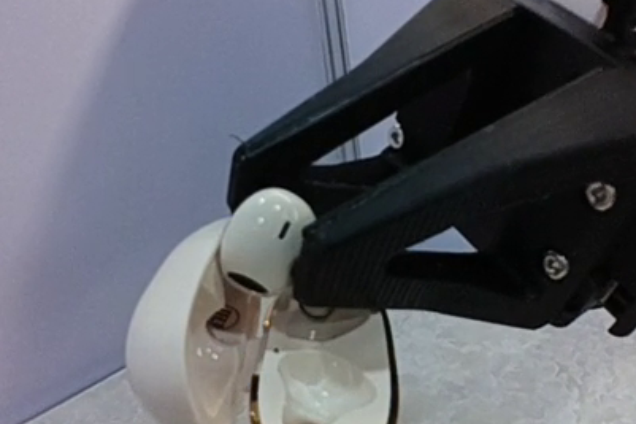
length estimate for the small white earbud @ (262, 242) ... 0.7 inches
the small white earbud @ (262, 242) - width ... 0.5 inches
the small white earbud @ (262, 242) observed depth ... 3.4 inches
